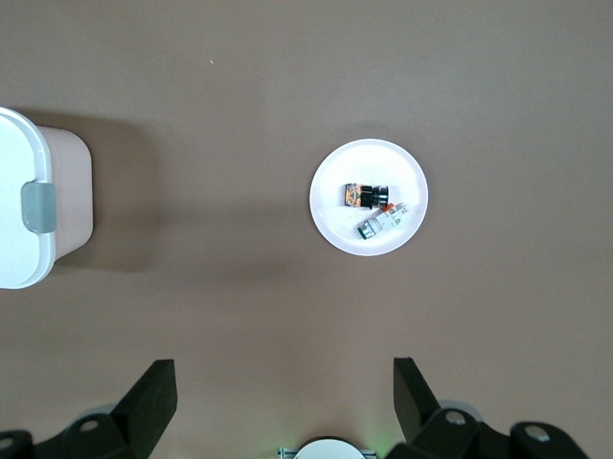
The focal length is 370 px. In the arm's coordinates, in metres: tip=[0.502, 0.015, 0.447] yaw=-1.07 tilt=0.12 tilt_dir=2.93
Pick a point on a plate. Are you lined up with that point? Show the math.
Plate: pixel (330, 206)
Where the gripper would land: (320, 212)
Offset right in the picture ≈ 0.017 m
Offset up in the picture ≈ 0.010 m
Picture right, in the arm's axes = (cos(yaw), sin(yaw)) = (cos(-1.07), sin(-1.07)) = (0.480, -0.877)
Picture up, in the arm's axes = (-sin(yaw), cos(yaw)) = (0.877, 0.480)
Move = offset right × picture right + offset up × picture up = 0.017 × (0.480, -0.877) + 0.010 × (0.877, 0.480) = (0.017, -0.010) m
Goal = tip + move = (0.502, 0.015) + (0.017, -0.010) = (0.519, 0.005) m
Length of the move = √(0.017² + (-0.010)²) = 0.01972 m
Lined up (within 0.02 m)? 0.01972 < 0.02, so yes
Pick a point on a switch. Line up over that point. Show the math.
Switch: pixel (365, 195)
Where the gripper would land: (320, 212)
Offset right in the picture ≈ 0.070 m
Offset up in the picture ≈ 0.029 m
Picture right, in the arm's axes = (cos(yaw), sin(yaw)) = (cos(-1.07), sin(-1.07)) = (0.480, -0.877)
Picture up, in the arm's axes = (-sin(yaw), cos(yaw)) = (0.877, 0.480)
Move = offset right × picture right + offset up × picture up = 0.070 × (0.480, -0.877) + 0.029 × (0.877, 0.480) = (0.059, -0.047) m
Goal = tip + move = (0.502, 0.015) + (0.059, -0.047) = (0.561, -0.032) m
Length of the move = √(0.059² + (-0.047)²) = 0.075 m
Already lined up (within 0.02 m)? 0.075 ≥ 0.02, so no
